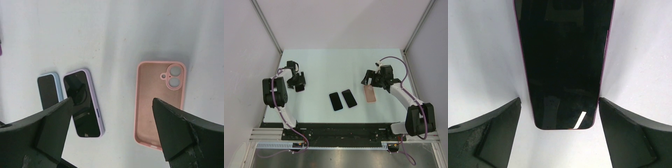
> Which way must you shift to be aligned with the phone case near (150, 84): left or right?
Right
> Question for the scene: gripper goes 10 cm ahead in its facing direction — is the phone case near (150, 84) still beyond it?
No
